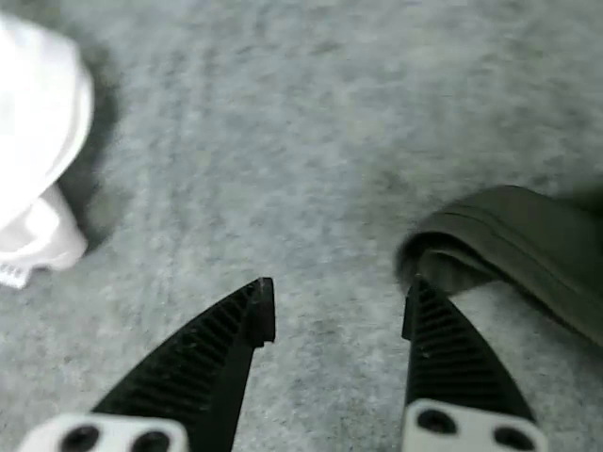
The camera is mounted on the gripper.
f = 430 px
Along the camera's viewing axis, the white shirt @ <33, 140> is 15.5 centimetres out.
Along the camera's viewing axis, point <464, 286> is 17.0 centimetres out.
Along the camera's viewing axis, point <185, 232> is 17.9 centimetres out.
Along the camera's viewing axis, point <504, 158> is 16.8 centimetres out.
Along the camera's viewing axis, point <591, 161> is 16.6 centimetres out.
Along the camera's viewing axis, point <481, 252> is 14.3 centimetres out.
